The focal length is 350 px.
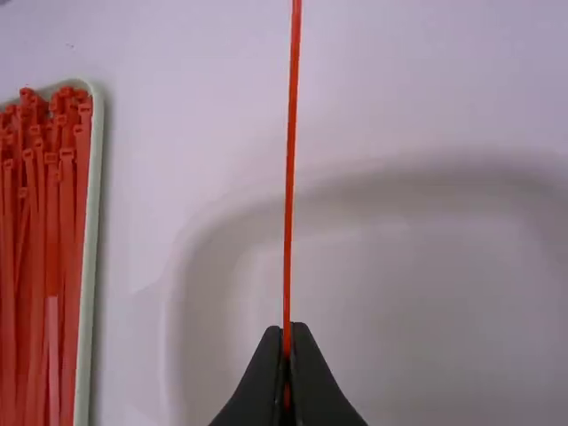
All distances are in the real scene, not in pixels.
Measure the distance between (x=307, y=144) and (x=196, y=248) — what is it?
87mm

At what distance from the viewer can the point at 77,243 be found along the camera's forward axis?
0.238 m

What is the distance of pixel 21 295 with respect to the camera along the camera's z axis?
0.244 m

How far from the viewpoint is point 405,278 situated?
167 mm

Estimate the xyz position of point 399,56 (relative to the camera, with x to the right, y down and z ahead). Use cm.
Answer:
(6.4, -9.0, 19.3)

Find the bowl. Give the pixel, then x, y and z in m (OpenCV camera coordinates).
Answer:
(399, 294), at (0.055, 0.037, 0.167)

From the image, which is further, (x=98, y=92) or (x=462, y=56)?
(x=98, y=92)

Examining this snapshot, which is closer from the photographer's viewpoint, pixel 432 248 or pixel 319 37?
pixel 432 248

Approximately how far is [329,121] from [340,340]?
4.71 inches

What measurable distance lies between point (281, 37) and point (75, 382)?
25.1 centimetres

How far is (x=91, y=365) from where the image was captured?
225mm

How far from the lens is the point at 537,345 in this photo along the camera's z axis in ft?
0.467

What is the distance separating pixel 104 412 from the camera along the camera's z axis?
0.215 metres

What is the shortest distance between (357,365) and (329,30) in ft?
0.627

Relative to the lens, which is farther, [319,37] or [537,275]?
[319,37]

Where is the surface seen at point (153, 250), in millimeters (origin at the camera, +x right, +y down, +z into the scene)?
(-86, 22, 226)

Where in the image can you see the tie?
[290, 169]

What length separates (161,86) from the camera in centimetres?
25.1

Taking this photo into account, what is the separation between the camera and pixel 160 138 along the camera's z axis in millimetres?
242
